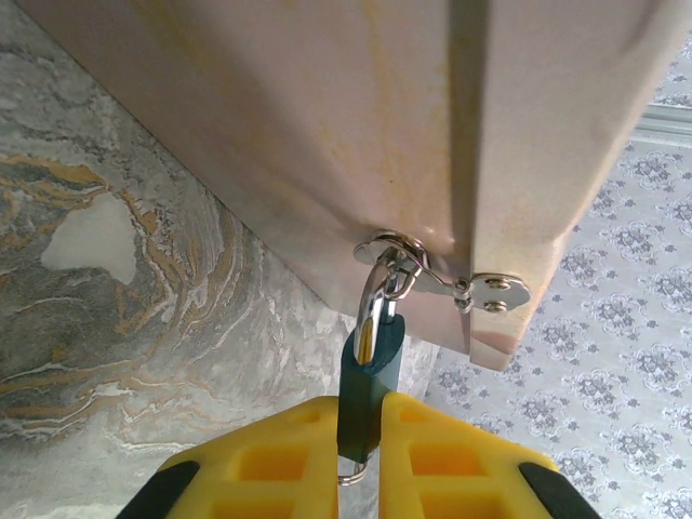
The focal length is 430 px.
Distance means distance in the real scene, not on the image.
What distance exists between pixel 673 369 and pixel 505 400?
0.232m

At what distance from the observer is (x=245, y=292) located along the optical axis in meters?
0.141

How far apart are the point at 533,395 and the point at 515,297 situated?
63.5 centimetres

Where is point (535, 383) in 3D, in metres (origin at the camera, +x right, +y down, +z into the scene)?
(0.279, 0.187, 0.639)

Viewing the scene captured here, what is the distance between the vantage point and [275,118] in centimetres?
6.7

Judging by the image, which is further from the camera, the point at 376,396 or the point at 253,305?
the point at 253,305

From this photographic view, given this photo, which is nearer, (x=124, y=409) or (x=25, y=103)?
(x=25, y=103)

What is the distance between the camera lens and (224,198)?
0.373 feet

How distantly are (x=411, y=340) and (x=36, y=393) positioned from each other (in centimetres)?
36.1

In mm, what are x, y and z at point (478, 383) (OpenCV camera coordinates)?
(199, 193, 663)

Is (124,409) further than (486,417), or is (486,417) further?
(486,417)

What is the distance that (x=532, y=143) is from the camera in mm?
48

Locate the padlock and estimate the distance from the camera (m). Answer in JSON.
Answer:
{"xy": [366, 382], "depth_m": 0.080}

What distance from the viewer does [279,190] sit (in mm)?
94

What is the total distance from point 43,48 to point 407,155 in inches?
2.46

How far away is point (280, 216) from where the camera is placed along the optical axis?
10.9cm

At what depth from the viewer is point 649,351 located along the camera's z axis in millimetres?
602

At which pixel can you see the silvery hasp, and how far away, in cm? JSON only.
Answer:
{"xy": [476, 289], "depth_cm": 8.6}

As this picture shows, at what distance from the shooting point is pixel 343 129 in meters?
0.062
